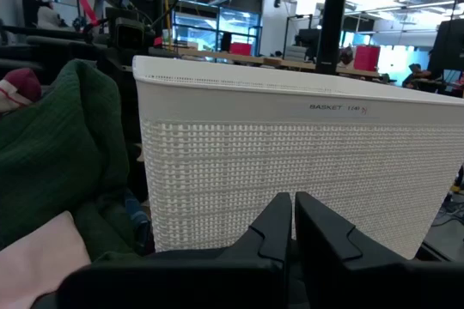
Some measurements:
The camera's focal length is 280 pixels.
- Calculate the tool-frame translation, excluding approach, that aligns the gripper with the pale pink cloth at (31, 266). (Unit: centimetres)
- Move the gripper 20.2 centimetres to the left and 10.9 centimetres down.
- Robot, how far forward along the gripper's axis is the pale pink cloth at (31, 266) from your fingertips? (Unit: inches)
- Something like 3.3 inches.
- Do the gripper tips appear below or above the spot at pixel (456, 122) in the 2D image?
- In the 2D image, the gripper tips are below the spot at pixel (456, 122).
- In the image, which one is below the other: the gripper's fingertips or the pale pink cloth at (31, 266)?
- The pale pink cloth at (31, 266) appears below the gripper's fingertips in the image.
